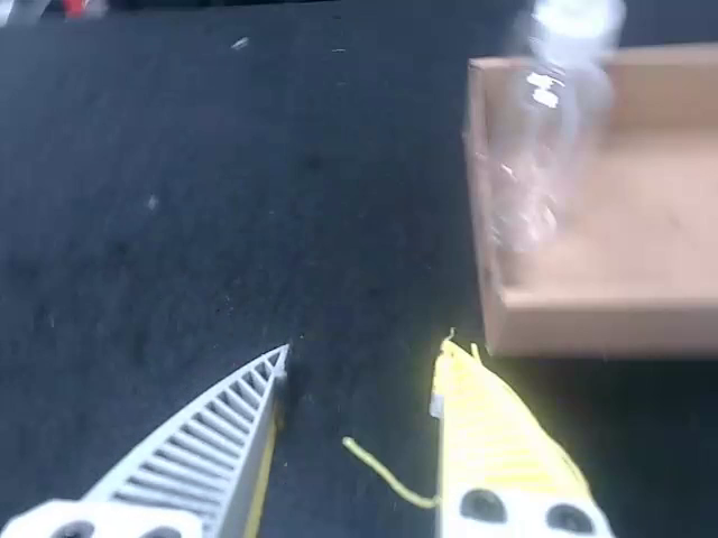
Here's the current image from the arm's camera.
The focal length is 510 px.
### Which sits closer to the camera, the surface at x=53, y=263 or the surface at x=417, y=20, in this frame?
surface at x=53, y=263

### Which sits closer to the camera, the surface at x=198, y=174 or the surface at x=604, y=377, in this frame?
surface at x=604, y=377

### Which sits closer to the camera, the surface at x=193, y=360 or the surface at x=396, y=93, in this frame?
surface at x=193, y=360

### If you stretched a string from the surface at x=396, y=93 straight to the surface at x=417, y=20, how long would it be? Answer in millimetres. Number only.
82

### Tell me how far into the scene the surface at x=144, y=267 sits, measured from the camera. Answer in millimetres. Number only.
291

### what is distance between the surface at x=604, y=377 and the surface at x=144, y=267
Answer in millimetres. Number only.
243

